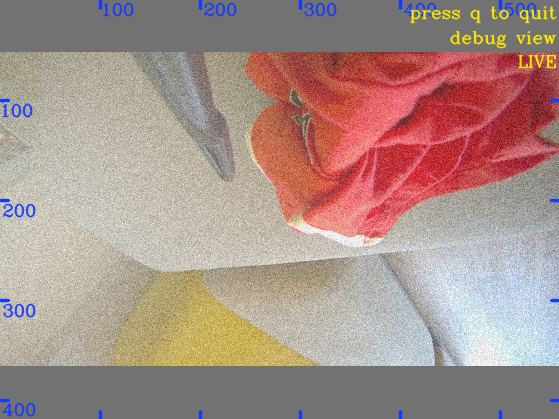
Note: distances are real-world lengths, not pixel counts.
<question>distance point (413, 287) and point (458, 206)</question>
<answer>0.991 m</answer>
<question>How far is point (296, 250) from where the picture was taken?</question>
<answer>0.367 m</answer>
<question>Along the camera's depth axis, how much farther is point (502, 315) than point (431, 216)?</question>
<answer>0.758 m</answer>
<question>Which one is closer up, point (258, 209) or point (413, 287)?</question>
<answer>point (258, 209)</answer>
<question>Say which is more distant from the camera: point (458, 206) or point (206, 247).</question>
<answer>point (206, 247)</answer>
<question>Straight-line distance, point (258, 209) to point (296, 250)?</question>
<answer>0.111 m</answer>
